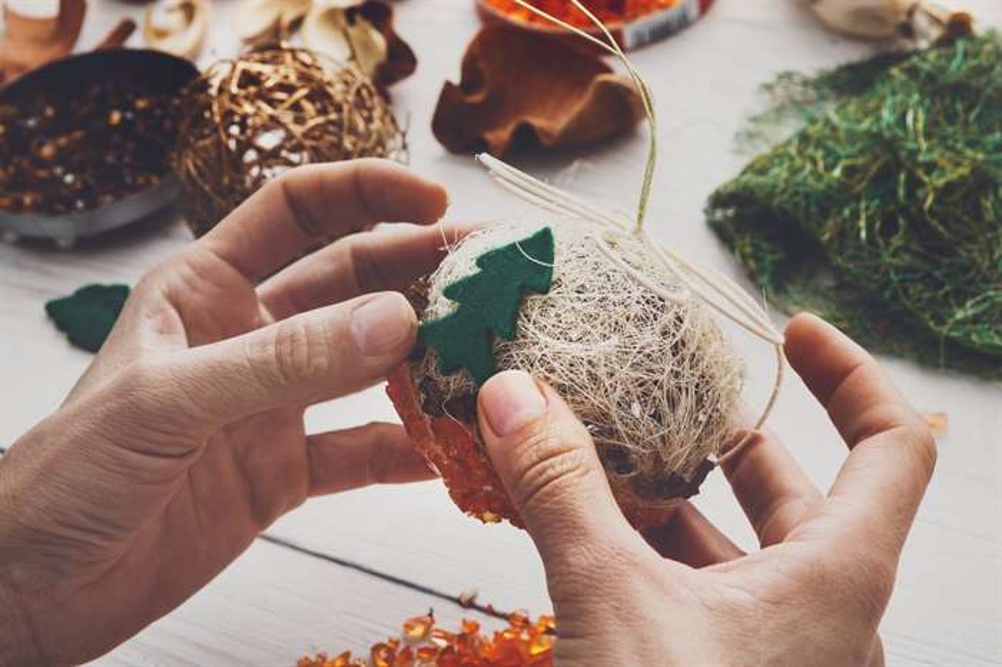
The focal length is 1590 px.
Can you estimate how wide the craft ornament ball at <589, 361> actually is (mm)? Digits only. 74
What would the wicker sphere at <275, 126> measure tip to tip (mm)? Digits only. 68
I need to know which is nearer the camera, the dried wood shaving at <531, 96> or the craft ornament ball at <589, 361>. craft ornament ball
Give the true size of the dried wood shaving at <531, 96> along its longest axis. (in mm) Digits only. 73
